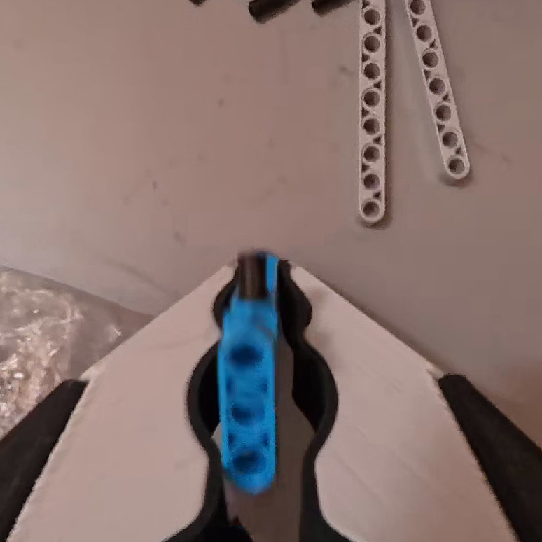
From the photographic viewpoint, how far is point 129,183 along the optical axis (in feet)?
0.549

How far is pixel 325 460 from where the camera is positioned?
0.077 meters

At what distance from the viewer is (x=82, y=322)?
131 mm

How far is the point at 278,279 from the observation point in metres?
0.132

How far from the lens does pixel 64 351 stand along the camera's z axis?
0.413ft

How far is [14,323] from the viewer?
129 millimetres
